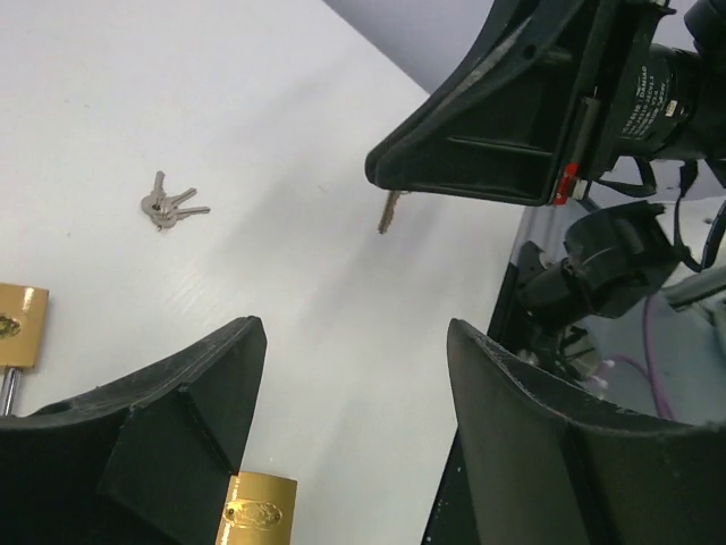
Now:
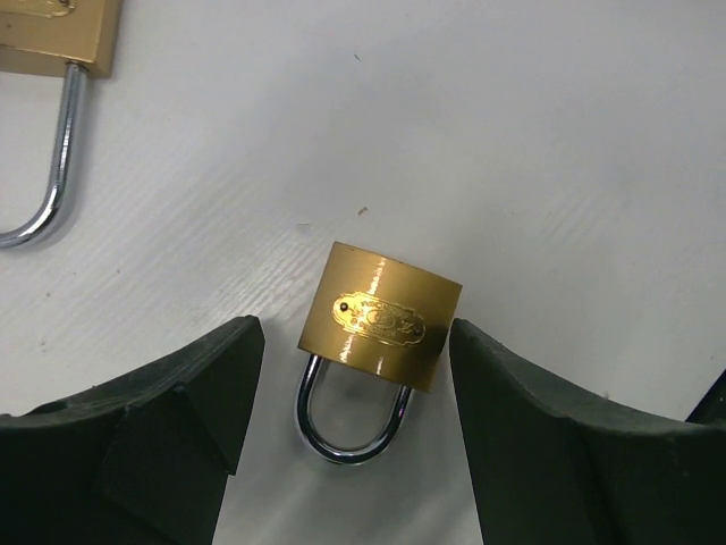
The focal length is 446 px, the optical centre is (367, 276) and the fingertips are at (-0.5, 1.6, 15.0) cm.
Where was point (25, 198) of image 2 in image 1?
out of view
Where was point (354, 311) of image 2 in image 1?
[238, 512]
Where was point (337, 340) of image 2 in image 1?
[230, 535]
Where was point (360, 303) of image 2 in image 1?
[240, 506]
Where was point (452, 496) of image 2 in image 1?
out of view
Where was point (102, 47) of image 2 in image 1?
[35, 356]
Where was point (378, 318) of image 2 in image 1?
[253, 514]
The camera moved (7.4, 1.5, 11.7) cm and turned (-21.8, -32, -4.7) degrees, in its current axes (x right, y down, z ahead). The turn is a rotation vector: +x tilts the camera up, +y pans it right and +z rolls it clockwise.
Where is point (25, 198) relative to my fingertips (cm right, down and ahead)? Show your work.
In image 1: out of view, so can't triangulate
Depth by eye ≈ 16.2 cm
Right of the camera ≈ -12.6 cm
Down from the camera ≈ -2.9 cm
Offset = (right, down, depth) - fingertips = (-12.6, -2.9, 16.2) - (-0.5, 1.6, 15.0) = (-12.1, -4.5, 1.2) cm
Between the fingers? no
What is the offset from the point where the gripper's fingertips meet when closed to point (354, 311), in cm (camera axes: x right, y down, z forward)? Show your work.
In image 1: (238, 512)
Lens distortion: small
With the camera's turn undone = (238, 512) rotated by (21.8, 32, 4.7) degrees = (486, 319)
Shift in x = 486 - 354 = 132 px
Pixels from centre = 486 - 367 = 119 px
Depth = (focal length * move right - pixels from centre * move ahead) / shift = (446 * 7.4 - 119 * 11.7) / 132 = (3300.4 - 1392.3) / 132 = 1908.1 / 132 = 14.5 cm
Right of the camera = (x - centre x) * depth / focal length = (354 - 367) * 14.5 / 446 = -0.4 cm
Down from the camera = (y - centre y) * depth / focal length = (311 - 276) * 14.5 / 446 = 1.1 cm
Offset = (right, down, depth) - fingertips = (-0.4, 1.1, 14.5) - (-0.5, 1.6, 15.0) = (0.1, -0.5, -0.5) cm
Between the fingers? yes
